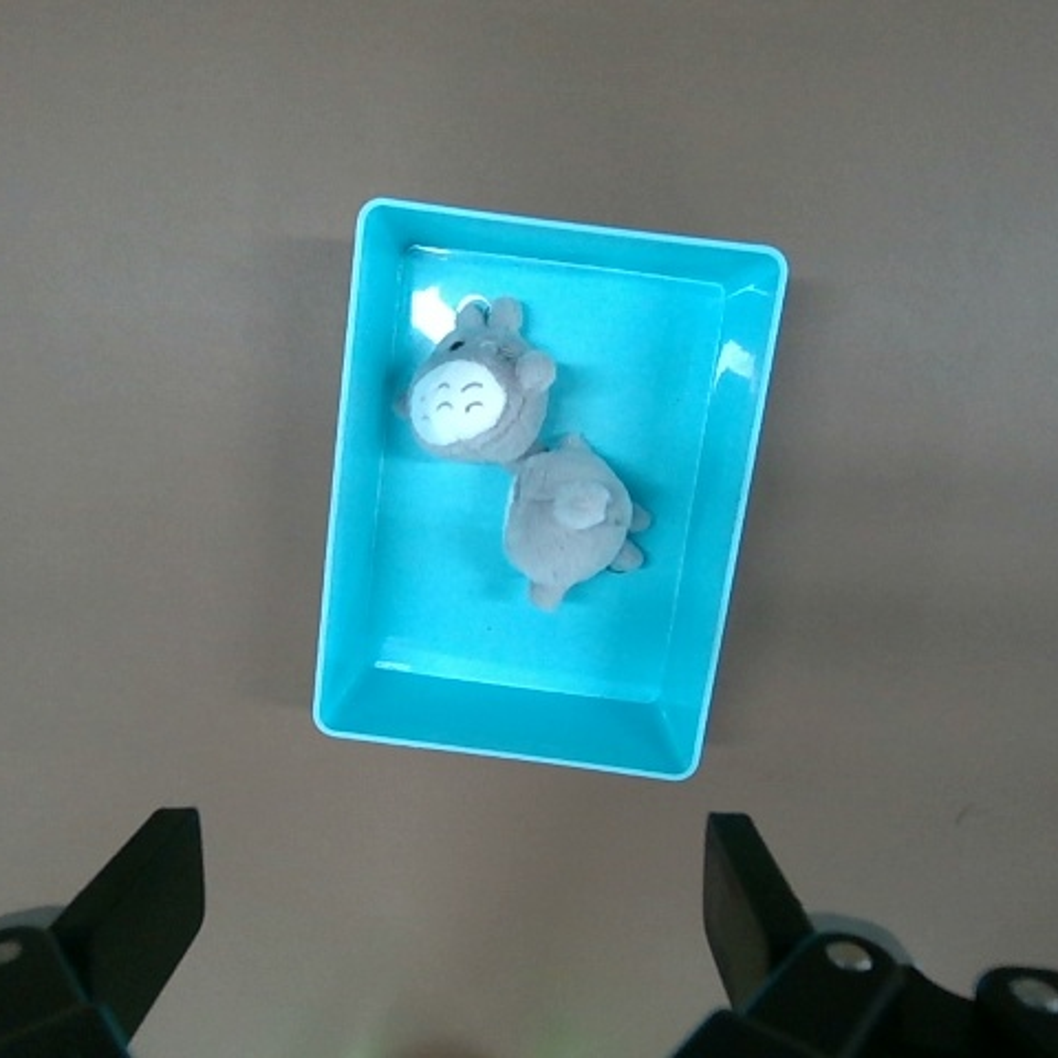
Question: Is the small grey plush toy at pixel (571, 516) farther from the camera than the blue container, or is it the other way around?
Answer: the blue container

Question: In the real world, how wide is the blue container? No need to be exact.
Answer: 10 inches

